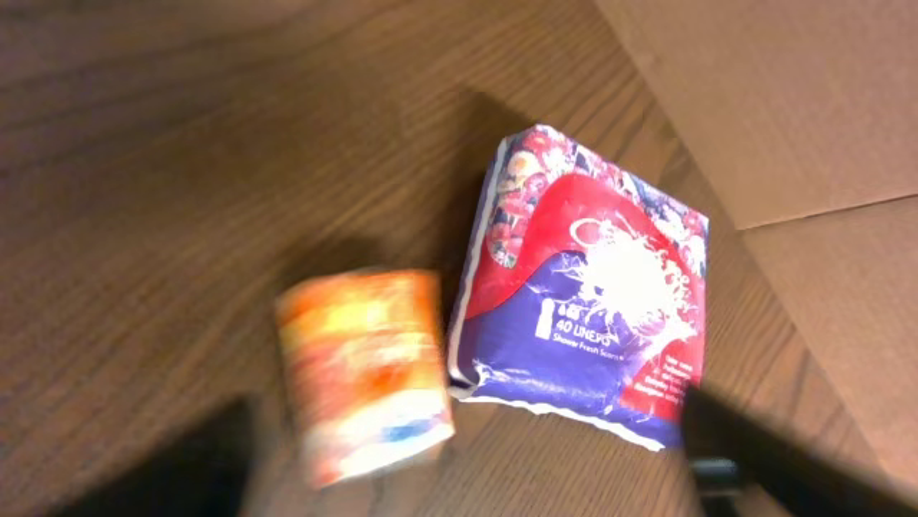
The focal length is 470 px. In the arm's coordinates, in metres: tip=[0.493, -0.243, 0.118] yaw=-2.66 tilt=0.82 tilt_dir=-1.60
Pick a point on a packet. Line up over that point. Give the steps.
Packet: at (578, 323)
Going straight down, the gripper lands at: (354, 407)
Error right in the image ≈ 0.093 m
Error up in the image ≈ 0.034 m
Image right, in the arm's axes = (cos(yaw), sin(yaw)) = (cos(-2.66), sin(-2.66)) = (-0.886, -0.463)
Image up, in the arm's axes = (-sin(yaw), cos(yaw)) = (0.463, -0.886)
Move = error right * image right + error up * image up = 0.093 * (-0.886, -0.463) + 0.034 * (0.463, -0.886) = (-0.067, -0.073) m
New position = tip + move = (0.493, -0.243) + (-0.067, -0.073) = (0.426, -0.316) m
Distance to move = sqrt((-0.067)^2 + (-0.073)^2) = 0.099 m
Lined up already (within 0.02 m)? 0.099 >= 0.02, so no
